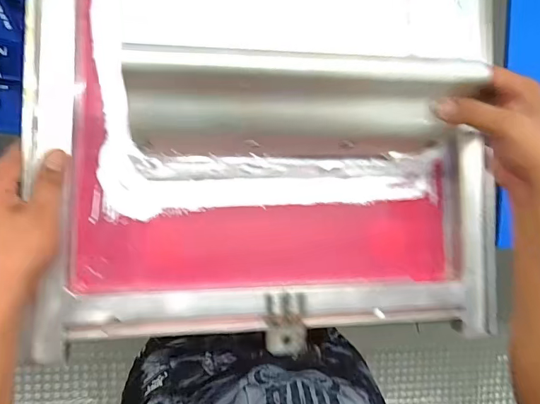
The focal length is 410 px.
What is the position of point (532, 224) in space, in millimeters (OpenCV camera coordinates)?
(230, 20, 359)

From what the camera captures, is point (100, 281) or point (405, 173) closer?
point (100, 281)

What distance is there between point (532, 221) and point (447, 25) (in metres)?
0.24

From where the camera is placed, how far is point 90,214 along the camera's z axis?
1.316 ft

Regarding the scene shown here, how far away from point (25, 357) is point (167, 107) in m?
0.25

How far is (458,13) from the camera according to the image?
0.47 m

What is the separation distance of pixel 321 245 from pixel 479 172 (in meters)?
0.19

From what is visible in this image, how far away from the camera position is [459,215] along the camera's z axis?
1.526 feet

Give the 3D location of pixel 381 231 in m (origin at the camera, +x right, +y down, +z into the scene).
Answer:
(0.125, 0.033, 0.462)

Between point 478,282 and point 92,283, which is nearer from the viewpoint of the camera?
point 92,283

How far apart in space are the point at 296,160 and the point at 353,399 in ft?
0.73

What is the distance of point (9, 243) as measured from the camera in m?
0.32

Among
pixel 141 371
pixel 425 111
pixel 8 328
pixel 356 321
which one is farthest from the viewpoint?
pixel 141 371

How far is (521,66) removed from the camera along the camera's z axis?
0.62 meters

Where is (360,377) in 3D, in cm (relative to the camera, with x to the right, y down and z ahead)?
(12.0, 23.5, 54.9)

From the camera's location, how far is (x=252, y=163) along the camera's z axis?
0.40 metres

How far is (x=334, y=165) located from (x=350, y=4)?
0.19 m

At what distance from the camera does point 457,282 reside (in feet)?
1.49

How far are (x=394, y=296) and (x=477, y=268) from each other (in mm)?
104

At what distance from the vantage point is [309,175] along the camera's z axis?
0.43 meters

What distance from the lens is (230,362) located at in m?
0.53

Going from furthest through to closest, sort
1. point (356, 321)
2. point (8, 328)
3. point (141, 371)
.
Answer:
point (141, 371)
point (356, 321)
point (8, 328)

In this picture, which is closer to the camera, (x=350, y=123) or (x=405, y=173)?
(x=350, y=123)
